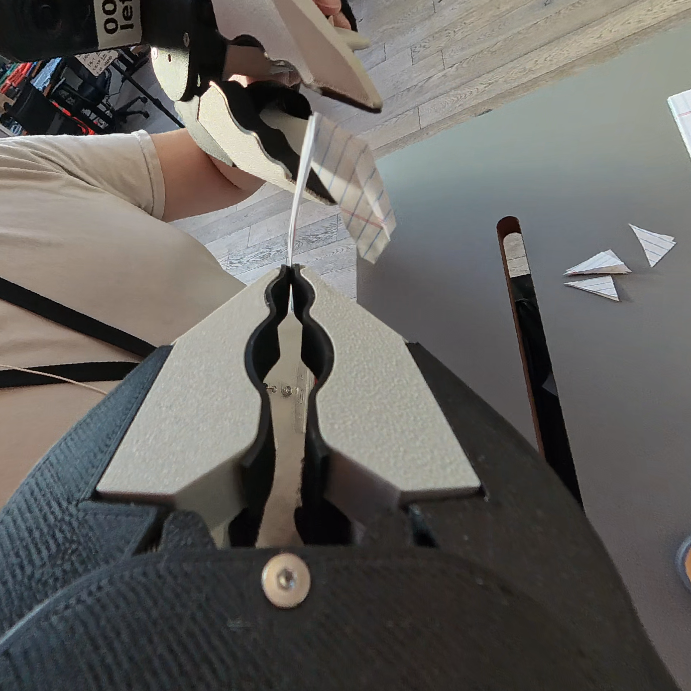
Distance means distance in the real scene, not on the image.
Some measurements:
The spot at <54, 348> lies at a distance from the spot at <10, 513> of about 28.9 centimetres.
In the comparison between the spot at <10, 513> and the spot at <229, 151>, the closer to the camera is the spot at <10, 513>.
The estimated depth of the spot at <472, 468> from the camera is 7.4 centimetres.
From the viewpoint of this photo, the spot at <140, 63> is 375.4 centimetres away.
The camera is separated from the spot at <487, 436> by 8.0 centimetres.
The distance between the camera and the spot at <596, 267> comes out to 36.3 centimetres.
The spot at <54, 348> lies at roughly 28.6 centimetres from the camera.
The distance from the spot at <596, 267> to the spot at <140, 63> is 515.1 centimetres.
